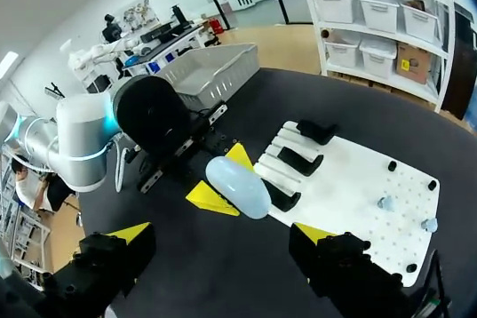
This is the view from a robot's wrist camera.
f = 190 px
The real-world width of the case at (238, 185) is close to 2.6 centimeters.
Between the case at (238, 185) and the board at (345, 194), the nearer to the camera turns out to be the case.
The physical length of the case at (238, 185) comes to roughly 5.6 centimeters.
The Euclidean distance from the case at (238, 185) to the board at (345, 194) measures 17.2 centimeters.
